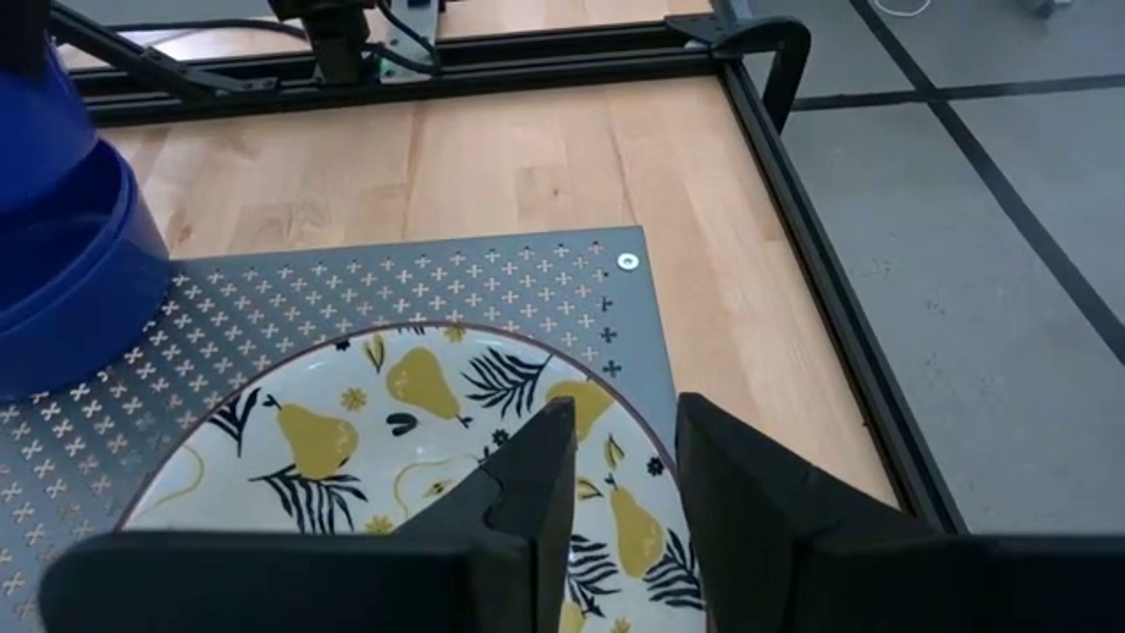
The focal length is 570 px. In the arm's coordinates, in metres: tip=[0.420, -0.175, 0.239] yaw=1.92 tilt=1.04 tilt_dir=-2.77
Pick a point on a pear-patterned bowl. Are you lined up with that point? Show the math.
Pear-patterned bowl: at (348, 436)
Going straight down, the gripper lands at: (611, 494)
Error right in the picture ~ -0.069 m
Error up in the picture ~ 0.017 m
Picture right, in the arm's axes = (cos(yaw), sin(yaw)) = (cos(1.92), sin(1.92)) = (-0.342, 0.940)
Picture up, in the arm's axes = (-sin(yaw), cos(yaw)) = (-0.940, -0.342)
Move = error right * picture right + error up * picture up = -0.069 * (-0.342, 0.940) + 0.017 * (-0.940, -0.342) = (0.008, -0.071) m
Target = tip + move = (0.420, -0.175) + (0.008, -0.071) = (0.428, -0.246) m
Length of the move = sqrt(0.008**2 + (-0.071)**2) = 0.071 m
Lined up (within 0.02 m)? 0.071 >= 0.02, so no
